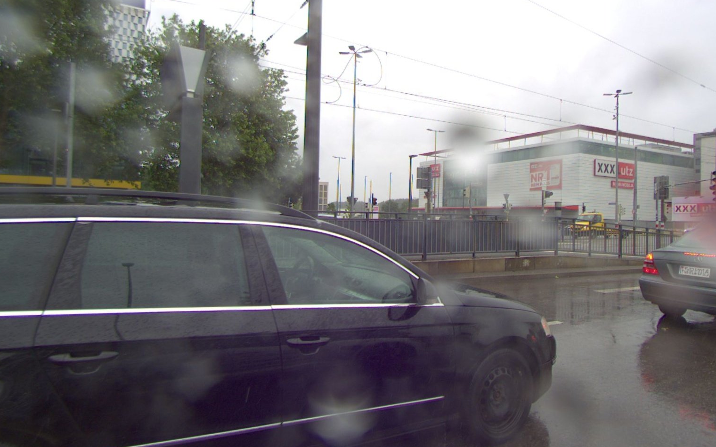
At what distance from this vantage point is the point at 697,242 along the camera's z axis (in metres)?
6.03

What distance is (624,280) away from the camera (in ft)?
21.6

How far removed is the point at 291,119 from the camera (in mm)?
38744

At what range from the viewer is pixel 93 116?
30.8 m

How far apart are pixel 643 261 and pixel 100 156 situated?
3318cm

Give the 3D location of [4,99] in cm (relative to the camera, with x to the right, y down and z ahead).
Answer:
(-2365, -803, 3113)

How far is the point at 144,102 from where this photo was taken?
35235 millimetres

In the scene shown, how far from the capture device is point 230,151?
3521 cm

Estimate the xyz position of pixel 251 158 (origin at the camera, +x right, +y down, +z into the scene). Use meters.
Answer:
(-8.15, -4.79, 35.34)

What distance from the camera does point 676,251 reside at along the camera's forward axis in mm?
6070

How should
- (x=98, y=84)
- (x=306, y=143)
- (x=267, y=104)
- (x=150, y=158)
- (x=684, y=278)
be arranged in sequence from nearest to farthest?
(x=684, y=278)
(x=306, y=143)
(x=98, y=84)
(x=150, y=158)
(x=267, y=104)

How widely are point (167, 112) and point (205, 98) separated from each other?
32716 mm

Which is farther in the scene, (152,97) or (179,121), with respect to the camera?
(152,97)

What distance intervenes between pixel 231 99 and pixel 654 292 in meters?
35.1

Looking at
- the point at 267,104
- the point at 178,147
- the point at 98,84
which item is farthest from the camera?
the point at 267,104

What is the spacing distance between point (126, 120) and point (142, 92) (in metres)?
4.97

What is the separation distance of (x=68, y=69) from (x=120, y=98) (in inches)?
1353

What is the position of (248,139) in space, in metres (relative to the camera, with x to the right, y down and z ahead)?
(-8.21, -6.05, 34.78)

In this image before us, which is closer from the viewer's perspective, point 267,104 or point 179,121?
point 179,121

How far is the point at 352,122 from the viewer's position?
1411 inches

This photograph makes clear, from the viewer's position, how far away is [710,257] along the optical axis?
19.3 ft

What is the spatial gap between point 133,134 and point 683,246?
36.1 metres

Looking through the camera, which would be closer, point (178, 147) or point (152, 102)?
point (178, 147)
